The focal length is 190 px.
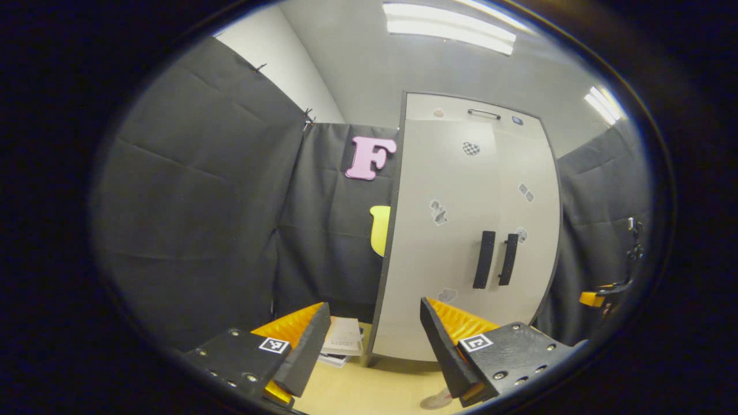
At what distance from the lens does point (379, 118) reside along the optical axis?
100.07 inches

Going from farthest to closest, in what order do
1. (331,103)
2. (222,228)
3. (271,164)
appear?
(331,103) > (271,164) > (222,228)

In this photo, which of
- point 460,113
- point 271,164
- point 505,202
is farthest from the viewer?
point 271,164

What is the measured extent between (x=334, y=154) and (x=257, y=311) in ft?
3.797

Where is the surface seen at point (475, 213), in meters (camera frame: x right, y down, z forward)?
(0.266, 0.008, 0.405)

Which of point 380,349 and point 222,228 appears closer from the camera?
point 380,349

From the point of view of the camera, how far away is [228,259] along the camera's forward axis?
0.605 meters

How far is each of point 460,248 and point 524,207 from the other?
23.1cm

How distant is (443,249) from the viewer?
0.414 meters

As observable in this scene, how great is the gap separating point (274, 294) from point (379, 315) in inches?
29.25

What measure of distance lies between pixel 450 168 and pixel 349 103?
8.215ft

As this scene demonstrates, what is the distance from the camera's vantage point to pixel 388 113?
7.794 ft

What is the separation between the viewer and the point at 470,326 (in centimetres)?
7.3

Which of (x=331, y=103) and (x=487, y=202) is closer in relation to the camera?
(x=487, y=202)

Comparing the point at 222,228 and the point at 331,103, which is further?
the point at 331,103

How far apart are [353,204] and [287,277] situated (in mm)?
617

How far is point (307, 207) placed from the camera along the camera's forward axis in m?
1.010

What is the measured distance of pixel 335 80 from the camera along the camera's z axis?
179.6cm

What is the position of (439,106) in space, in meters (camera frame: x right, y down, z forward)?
(0.237, -0.401, 0.498)

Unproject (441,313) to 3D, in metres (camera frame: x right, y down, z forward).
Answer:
(0.049, 0.079, 0.100)

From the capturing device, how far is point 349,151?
3.754 ft

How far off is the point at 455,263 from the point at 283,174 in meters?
0.995

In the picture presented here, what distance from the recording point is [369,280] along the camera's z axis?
0.948m
